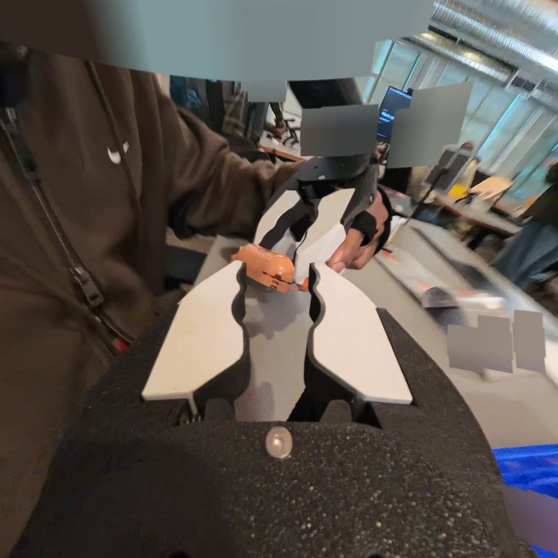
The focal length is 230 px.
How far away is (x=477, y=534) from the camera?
1.54 inches

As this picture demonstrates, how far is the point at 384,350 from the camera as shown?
76 millimetres

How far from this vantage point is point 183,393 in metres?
0.062

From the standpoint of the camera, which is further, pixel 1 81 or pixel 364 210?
pixel 364 210

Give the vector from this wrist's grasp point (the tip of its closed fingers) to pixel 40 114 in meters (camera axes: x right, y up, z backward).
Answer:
(-0.153, 0.097, -0.006)

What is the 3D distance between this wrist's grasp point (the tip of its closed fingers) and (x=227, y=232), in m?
0.276

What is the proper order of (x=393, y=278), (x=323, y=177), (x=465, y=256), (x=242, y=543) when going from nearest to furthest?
(x=242, y=543) → (x=323, y=177) → (x=393, y=278) → (x=465, y=256)

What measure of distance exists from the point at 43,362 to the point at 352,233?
22.6 centimetres

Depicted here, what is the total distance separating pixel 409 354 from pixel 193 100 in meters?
4.845

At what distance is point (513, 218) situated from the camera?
3.498 meters

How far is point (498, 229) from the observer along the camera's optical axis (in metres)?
2.048

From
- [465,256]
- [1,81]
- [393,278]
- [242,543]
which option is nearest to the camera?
[242,543]

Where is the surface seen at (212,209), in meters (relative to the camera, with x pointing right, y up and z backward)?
(-0.108, 0.112, -0.377)

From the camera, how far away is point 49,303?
153 mm

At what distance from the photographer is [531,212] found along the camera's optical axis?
1635 millimetres

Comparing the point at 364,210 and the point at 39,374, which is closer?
the point at 39,374

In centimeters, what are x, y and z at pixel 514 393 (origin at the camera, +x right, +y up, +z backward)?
(31.3, -15.3, -31.1)

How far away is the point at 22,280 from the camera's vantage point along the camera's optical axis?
136 millimetres

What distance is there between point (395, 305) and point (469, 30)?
598.6 centimetres

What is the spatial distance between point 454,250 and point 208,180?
2.453 ft

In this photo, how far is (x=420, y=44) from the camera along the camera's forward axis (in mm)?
4771

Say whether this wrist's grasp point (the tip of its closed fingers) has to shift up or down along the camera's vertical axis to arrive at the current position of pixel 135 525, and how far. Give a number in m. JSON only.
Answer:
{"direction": "down", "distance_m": 0.050}

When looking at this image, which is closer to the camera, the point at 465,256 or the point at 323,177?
the point at 323,177

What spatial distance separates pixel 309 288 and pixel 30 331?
0.164 meters

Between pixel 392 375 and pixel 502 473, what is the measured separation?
0.471 feet

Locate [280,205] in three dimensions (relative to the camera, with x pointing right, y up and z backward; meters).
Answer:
(0.002, 0.070, -0.226)

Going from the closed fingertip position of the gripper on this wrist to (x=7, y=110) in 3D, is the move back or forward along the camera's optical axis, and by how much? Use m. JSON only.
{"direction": "back", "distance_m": 0.020}
